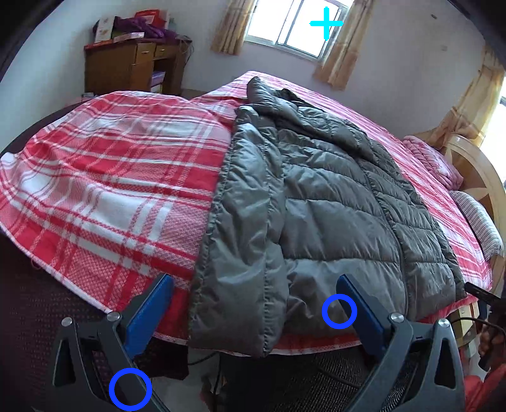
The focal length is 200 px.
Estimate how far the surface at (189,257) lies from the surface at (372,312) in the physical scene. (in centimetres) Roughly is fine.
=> 11 cm
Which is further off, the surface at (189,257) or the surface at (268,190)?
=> the surface at (268,190)
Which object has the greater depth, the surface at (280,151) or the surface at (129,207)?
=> the surface at (280,151)
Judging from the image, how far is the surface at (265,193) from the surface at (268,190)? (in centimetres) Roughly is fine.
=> 1 cm
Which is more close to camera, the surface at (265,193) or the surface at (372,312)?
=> the surface at (372,312)
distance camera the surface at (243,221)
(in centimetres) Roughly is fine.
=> 15 cm
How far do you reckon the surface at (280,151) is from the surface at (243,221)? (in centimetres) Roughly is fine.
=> 16 cm
